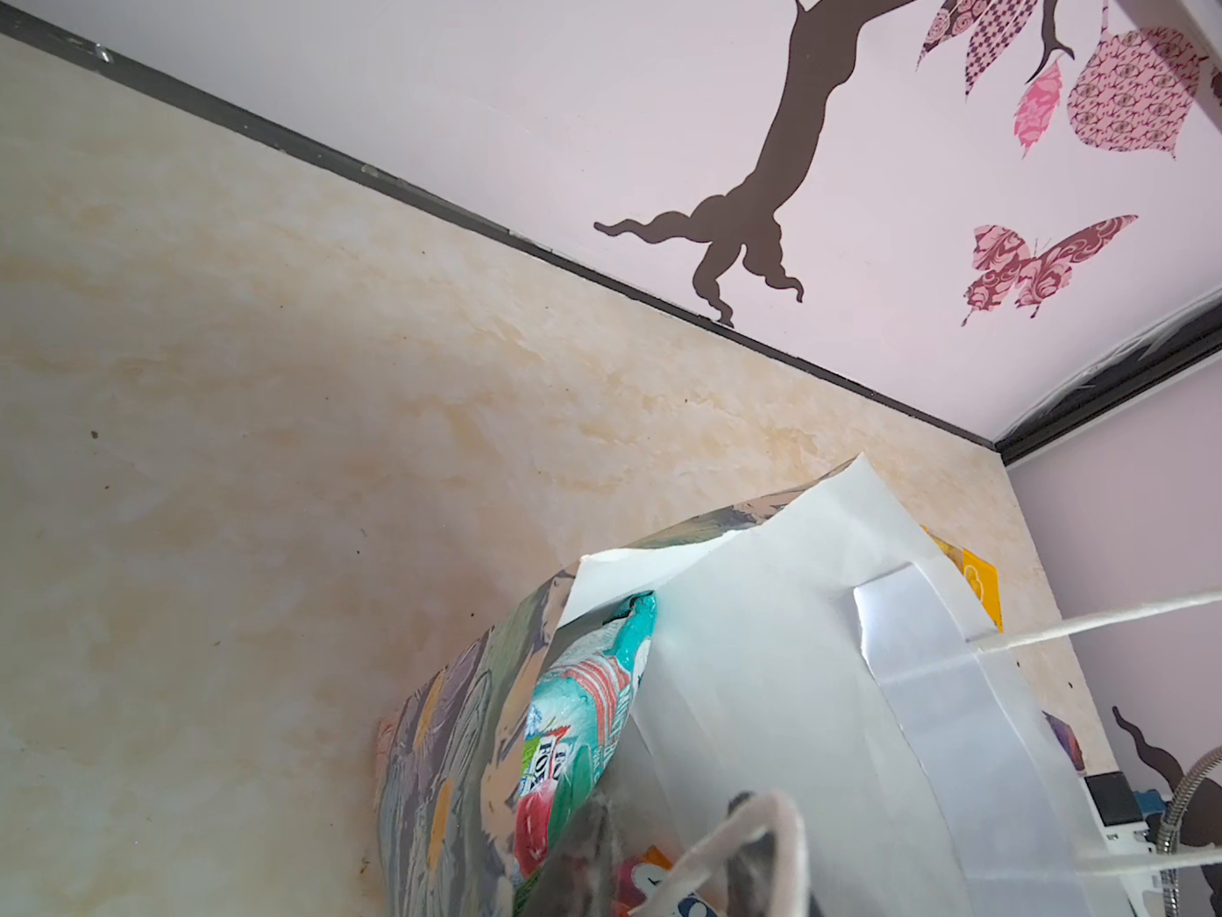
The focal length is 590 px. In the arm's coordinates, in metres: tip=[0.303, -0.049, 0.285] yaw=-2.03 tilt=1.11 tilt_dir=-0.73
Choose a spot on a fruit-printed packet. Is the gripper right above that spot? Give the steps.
Fruit-printed packet: at (583, 692)
Going straight down, the gripper lands at: (661, 840)
Gap right in the picture ≈ 0.039 m, after correcting for the viewing angle (in raw pixels, the point is left of the landing spot)
Gap up in the picture ≈ 0.063 m
Picture right, in the arm's axes = (cos(yaw), sin(yaw)) = (cos(-2.03), sin(-2.03)) = (-0.443, -0.896)
Picture up, in the arm's axes = (-sin(yaw), cos(yaw)) = (0.896, -0.443)
Move = gap right × picture right + gap up × picture up = 0.039 × (-0.443, -0.896) + 0.063 × (0.896, -0.443) = (0.039, -0.063) m
New position = tip + move = (0.303, -0.049) + (0.039, -0.063) = (0.342, -0.112) m
Length of the move = √(0.039² + (-0.063)²) = 0.074 m
Lined up (within 0.02 m)? 0.074 ≥ 0.02, so no
